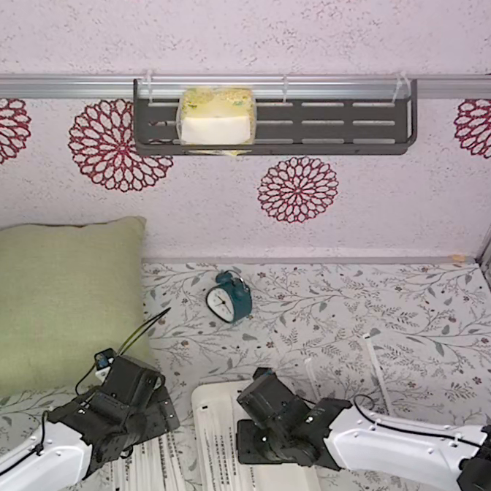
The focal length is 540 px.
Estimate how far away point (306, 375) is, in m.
1.05
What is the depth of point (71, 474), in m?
0.59
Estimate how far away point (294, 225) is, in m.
1.23
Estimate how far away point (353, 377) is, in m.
1.05
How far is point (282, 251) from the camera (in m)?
1.27
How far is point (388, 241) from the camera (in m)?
1.26
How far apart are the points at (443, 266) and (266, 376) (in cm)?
71.9
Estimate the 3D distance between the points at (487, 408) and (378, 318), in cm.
26.7
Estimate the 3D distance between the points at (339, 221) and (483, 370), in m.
0.43
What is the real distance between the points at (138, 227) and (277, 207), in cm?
30.7
